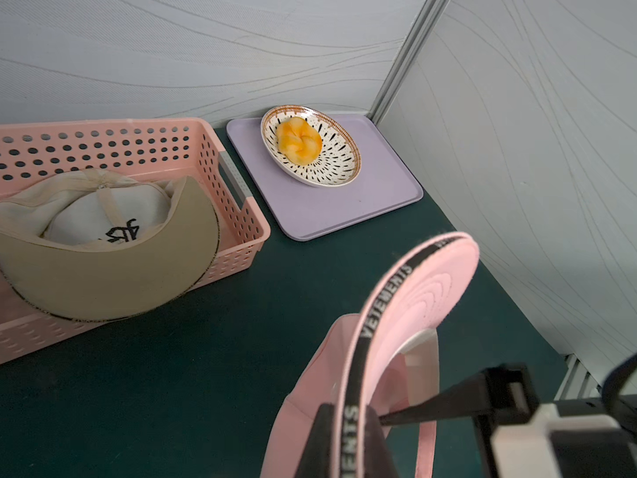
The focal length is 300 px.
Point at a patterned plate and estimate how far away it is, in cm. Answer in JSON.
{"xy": [335, 168], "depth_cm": 60.4}
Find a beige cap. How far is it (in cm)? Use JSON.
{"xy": [100, 280], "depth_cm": 26.5}
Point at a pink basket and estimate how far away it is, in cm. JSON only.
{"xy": [3, 330], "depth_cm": 23.4}
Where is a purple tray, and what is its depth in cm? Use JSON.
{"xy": [312, 212], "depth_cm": 52.9}
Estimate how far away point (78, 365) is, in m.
0.30
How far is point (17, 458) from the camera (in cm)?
25.2
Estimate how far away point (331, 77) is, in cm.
65.0
